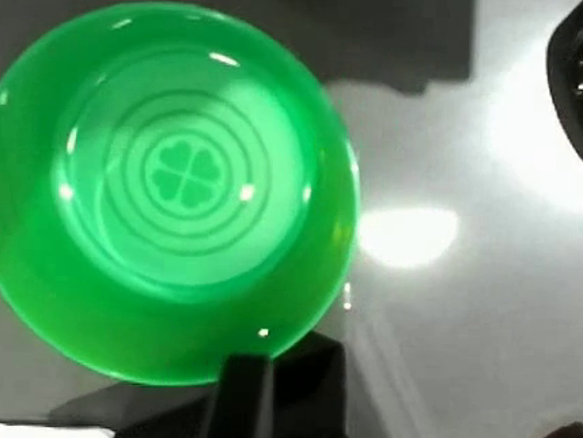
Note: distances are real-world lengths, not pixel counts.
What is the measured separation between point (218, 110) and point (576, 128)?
12.3 cm

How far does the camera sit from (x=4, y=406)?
38.5 cm

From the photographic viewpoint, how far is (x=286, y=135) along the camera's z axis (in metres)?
0.340

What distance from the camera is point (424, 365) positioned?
37.0 centimetres

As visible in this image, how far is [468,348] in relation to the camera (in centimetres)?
36.6

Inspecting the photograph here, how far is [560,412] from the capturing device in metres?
0.371

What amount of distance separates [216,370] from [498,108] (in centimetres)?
13.1

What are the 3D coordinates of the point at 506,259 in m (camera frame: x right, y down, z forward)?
(0.078, 0.015, 0.356)

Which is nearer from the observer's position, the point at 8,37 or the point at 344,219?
the point at 344,219

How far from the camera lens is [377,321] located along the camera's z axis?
1.201ft

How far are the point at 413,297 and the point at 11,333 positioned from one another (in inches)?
5.89

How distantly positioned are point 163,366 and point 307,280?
0.056 metres

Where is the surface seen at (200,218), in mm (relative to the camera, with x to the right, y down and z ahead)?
(-31, 0, 350)

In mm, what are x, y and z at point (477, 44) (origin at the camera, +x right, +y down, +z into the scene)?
(63, -58, 336)

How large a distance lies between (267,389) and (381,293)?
8.82 inches

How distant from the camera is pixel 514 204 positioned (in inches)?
13.79

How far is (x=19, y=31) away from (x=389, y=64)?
0.407 feet

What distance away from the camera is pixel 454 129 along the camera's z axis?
13.56 inches

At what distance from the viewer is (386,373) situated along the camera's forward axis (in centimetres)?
37.1
